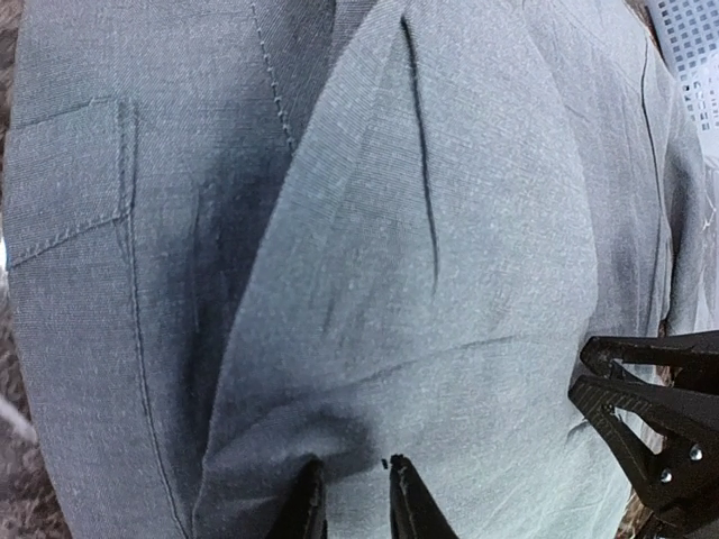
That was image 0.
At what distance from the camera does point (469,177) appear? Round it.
0.11 meters

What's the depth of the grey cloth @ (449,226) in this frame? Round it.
0.11 meters

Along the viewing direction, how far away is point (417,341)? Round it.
0.10 meters

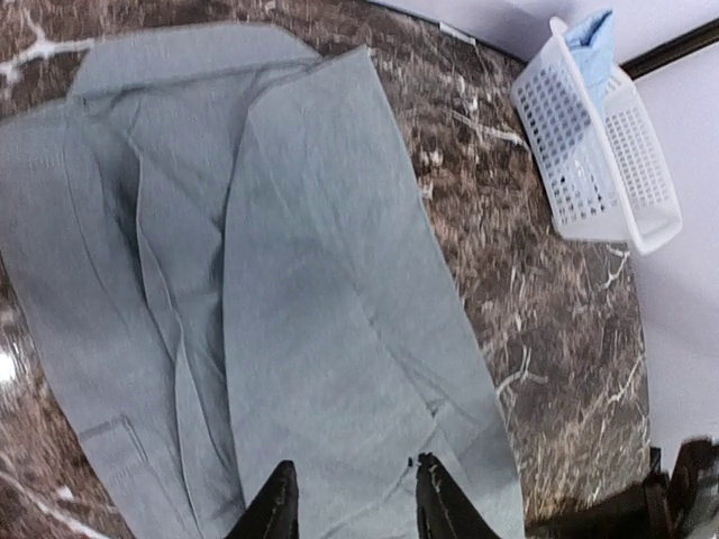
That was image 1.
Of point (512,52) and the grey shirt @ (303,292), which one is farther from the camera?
point (512,52)

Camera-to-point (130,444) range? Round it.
0.16 meters

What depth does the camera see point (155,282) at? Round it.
0.18 meters

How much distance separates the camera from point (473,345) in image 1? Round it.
0.26 meters

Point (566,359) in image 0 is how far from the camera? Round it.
0.15 meters

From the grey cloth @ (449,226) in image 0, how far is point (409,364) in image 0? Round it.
0.04 meters

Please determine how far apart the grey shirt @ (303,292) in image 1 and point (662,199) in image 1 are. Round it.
0.61 meters

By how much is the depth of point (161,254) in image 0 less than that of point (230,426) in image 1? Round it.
0.11 meters

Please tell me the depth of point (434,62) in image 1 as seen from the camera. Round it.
0.34 meters

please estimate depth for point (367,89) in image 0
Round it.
0.10 meters

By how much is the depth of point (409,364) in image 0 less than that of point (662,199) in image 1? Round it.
0.37 meters

